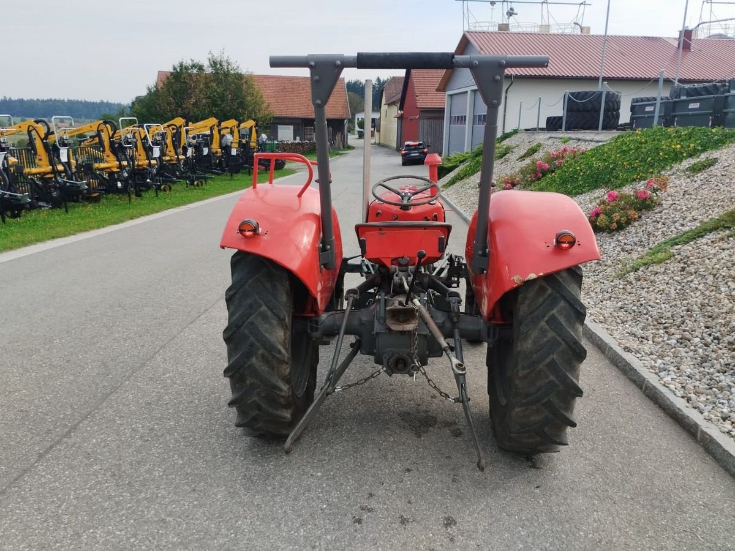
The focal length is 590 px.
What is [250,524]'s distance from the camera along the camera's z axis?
275cm

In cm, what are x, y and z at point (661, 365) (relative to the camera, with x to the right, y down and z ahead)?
(218, 67, 439)

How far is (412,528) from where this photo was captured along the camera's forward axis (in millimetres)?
2738

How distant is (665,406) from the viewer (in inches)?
156

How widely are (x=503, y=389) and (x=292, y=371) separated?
4.03ft

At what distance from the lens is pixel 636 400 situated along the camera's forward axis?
4.12 metres

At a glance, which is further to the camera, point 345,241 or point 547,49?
point 547,49

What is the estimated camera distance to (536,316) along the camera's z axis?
297 centimetres

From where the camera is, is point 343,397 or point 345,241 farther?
point 345,241

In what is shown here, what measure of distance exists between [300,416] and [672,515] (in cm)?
201

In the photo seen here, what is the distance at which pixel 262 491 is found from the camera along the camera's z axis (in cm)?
300

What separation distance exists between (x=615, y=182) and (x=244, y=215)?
25.0 feet

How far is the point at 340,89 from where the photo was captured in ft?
189

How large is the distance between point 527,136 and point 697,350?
52.5 ft

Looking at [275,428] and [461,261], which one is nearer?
[275,428]

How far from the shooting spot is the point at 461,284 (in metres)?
7.31

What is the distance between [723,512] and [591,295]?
11.4ft

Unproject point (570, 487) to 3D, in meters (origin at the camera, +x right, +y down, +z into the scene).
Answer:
(1.05, 1.09, 3.06)

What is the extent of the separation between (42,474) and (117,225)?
982 centimetres

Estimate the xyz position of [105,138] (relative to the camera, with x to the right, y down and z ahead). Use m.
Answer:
(-7.06, -3.69, 15.99)

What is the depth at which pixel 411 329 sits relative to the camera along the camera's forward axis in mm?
3090

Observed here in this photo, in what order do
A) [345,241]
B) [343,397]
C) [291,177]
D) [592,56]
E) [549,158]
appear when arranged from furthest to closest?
[592,56]
[291,177]
[549,158]
[345,241]
[343,397]

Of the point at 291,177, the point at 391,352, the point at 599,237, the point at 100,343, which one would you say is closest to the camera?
the point at 391,352
